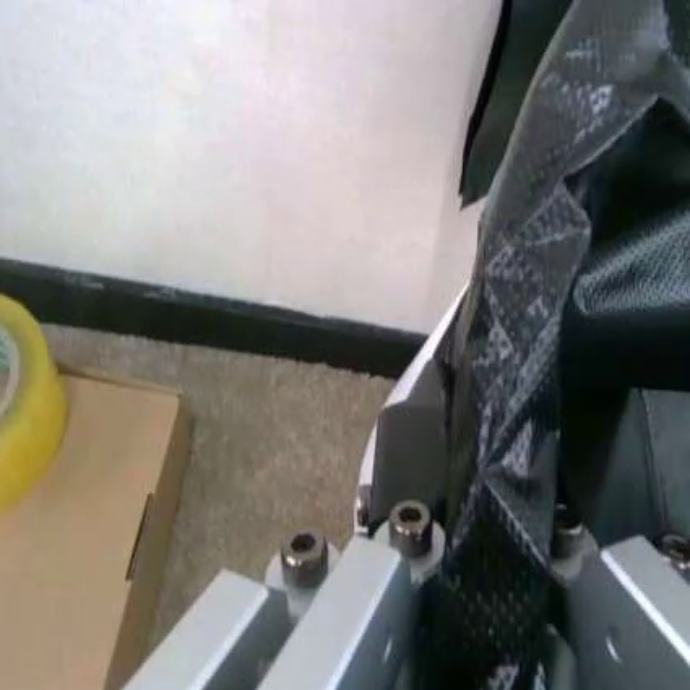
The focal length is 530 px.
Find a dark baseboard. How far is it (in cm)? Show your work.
Position in the image: (91, 301)
Edges: (150, 336), (157, 288)
Size in the image = sqrt((157 - 150)^2 + (336 - 288)^2) = 49 px
Real size ≈ 4.2 cm
Depth = focal length * real size / size in the image = 530 * 4.2 / 49 = 45.4 cm
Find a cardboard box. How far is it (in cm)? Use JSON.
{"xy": [23, 612], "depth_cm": 32.6}
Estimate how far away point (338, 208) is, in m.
0.42
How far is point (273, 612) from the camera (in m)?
0.08
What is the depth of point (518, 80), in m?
0.29
